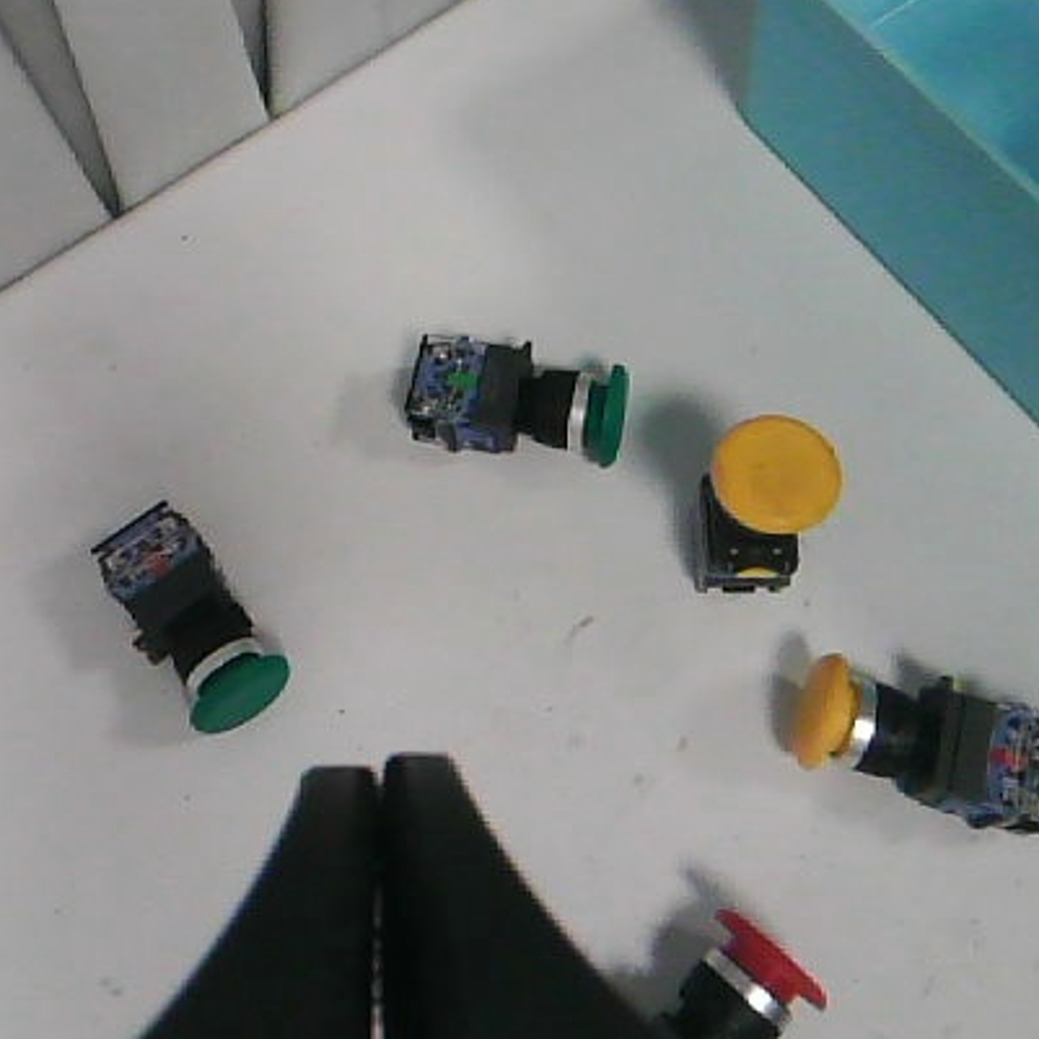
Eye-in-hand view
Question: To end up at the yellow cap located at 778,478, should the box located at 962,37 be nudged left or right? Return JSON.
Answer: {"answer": "left"}

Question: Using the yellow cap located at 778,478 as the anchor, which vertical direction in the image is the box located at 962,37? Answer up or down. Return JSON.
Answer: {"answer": "up"}

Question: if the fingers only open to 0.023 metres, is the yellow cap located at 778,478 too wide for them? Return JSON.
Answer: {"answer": true}

